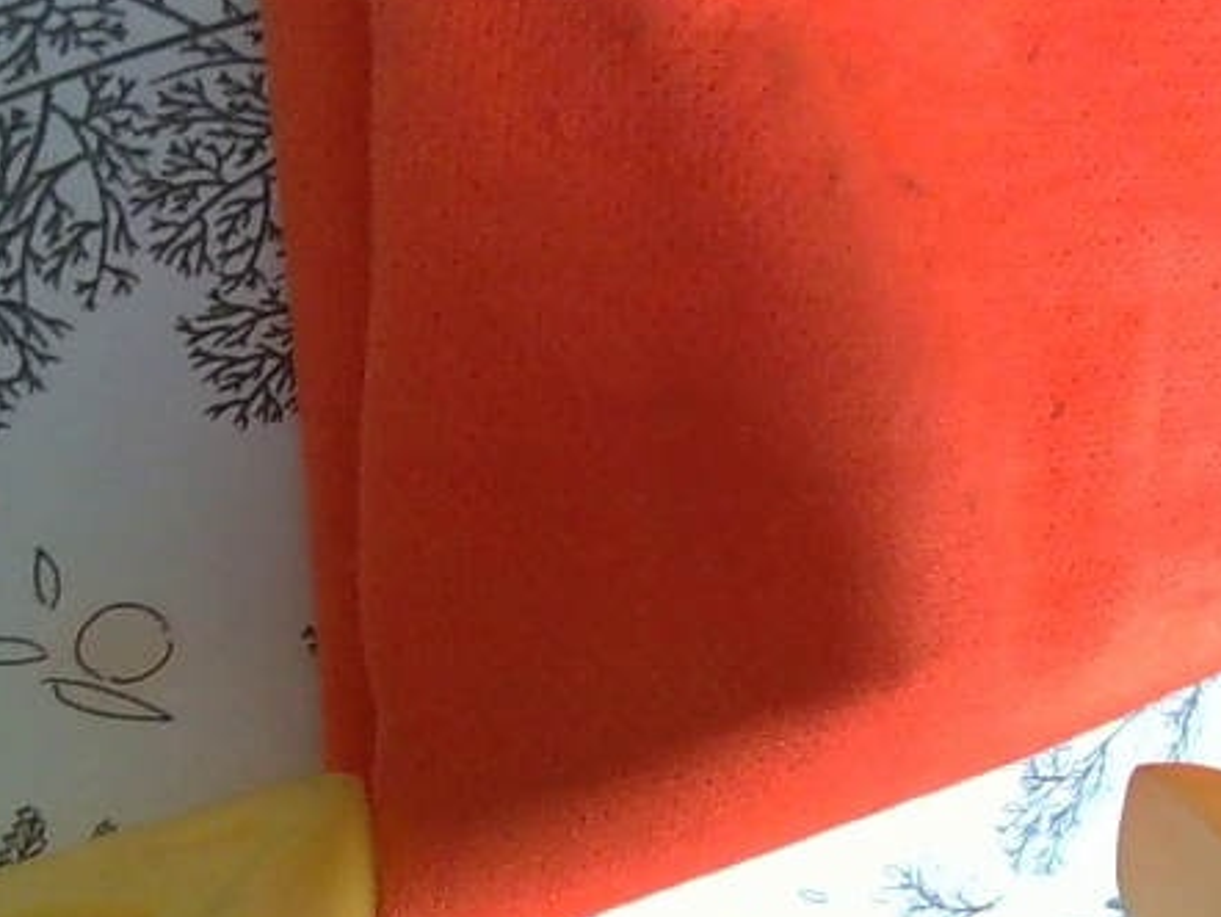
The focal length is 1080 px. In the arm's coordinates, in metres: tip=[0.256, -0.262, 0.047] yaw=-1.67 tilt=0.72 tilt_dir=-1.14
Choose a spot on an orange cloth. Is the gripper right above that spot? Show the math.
Orange cloth: pixel (857, 186)
Spot straight below the gripper: (648, 757)
Offset right in the picture ≈ 0.025 m
Offset up in the picture ≈ 0.057 m
Picture right, in the arm's axes = (cos(yaw), sin(yaw)) = (cos(-1.67), sin(-1.67)) = (-0.099, -0.995)
Picture up, in the arm's axes = (-sin(yaw), cos(yaw)) = (0.995, -0.099)
Move = offset right × picture right + offset up × picture up = 0.025 × (-0.099, -0.995) + 0.057 × (0.995, -0.099) = (0.054, -0.031) m
Target = tip + move = (0.256, -0.262) + (0.054, -0.031) = (0.310, -0.293) m
Distance to move = √(0.054² + (-0.031)²) = 0.062 m
Lined up (within 0.02 m)? 0.062 ≥ 0.02, so no
